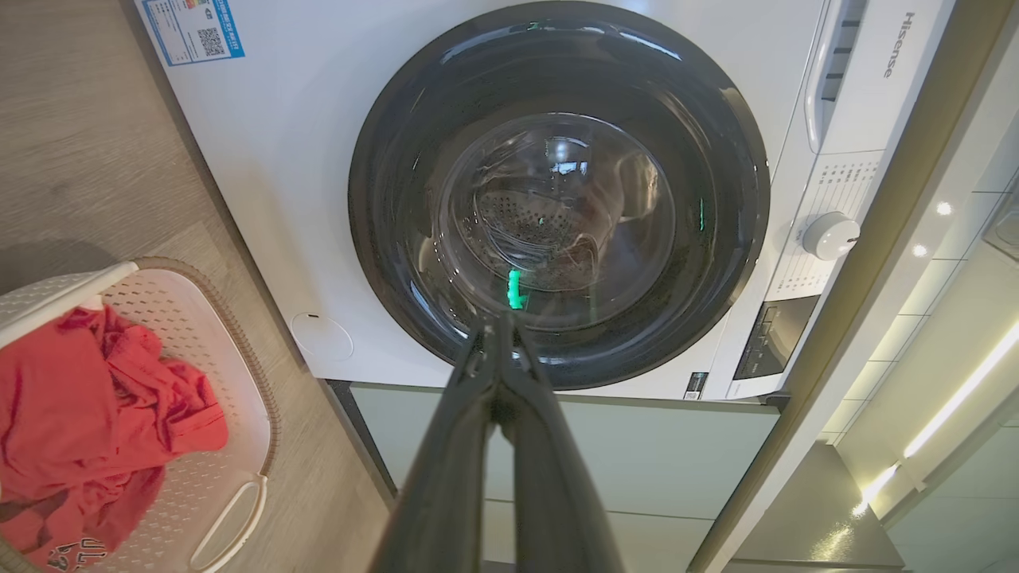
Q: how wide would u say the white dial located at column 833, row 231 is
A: 5.0 centimetres
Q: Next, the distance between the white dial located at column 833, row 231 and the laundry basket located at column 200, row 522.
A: 74.8 centimetres
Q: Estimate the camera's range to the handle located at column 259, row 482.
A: 44.0 centimetres
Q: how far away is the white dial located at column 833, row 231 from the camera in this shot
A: 41.2 centimetres
